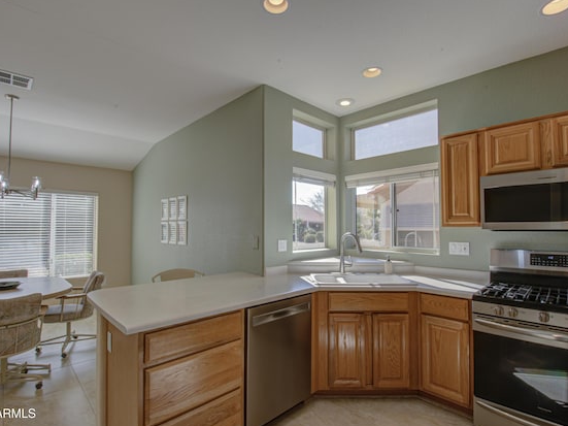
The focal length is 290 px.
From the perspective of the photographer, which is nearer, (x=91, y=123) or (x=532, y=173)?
(x=532, y=173)

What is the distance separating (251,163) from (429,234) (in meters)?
1.94

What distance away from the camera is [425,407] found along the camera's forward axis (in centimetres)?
221

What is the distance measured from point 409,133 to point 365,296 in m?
1.85

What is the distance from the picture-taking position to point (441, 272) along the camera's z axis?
2.66m

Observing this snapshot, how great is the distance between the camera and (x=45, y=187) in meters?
4.86

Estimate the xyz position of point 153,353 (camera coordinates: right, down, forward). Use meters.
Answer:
(-0.65, 0.70, 1.47)

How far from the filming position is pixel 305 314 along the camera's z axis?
2245 mm

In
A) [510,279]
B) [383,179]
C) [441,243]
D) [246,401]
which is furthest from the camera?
[383,179]

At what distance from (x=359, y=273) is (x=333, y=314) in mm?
691

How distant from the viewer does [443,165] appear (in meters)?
2.47

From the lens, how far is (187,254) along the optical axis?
12.9 ft

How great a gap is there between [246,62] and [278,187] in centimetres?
113

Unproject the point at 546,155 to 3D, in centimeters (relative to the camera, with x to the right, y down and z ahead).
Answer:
(182, -40, 198)

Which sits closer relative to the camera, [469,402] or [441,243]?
[469,402]

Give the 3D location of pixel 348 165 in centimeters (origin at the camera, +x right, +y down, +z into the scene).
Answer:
(80, -58, 355)

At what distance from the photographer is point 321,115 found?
3.43 meters

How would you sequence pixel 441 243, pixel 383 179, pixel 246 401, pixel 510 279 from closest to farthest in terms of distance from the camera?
pixel 246 401 → pixel 510 279 → pixel 441 243 → pixel 383 179

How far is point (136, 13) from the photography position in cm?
191

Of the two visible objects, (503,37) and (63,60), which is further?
(63,60)

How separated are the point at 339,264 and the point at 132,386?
202 centimetres

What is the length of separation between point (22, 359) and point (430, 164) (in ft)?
15.2

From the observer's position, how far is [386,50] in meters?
2.25
